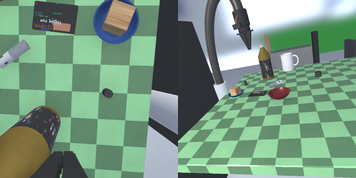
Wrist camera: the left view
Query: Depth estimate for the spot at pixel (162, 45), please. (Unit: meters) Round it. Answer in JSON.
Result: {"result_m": 0.84}
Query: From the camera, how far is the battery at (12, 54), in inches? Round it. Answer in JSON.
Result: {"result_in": 10}
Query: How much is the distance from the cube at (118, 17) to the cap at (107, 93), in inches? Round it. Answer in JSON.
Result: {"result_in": 5}
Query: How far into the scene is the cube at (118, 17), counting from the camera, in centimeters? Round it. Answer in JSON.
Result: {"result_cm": 25}
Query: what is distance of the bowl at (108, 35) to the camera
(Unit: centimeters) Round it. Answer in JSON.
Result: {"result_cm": 29}
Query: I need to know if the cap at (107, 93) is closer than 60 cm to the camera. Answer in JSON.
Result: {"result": true}
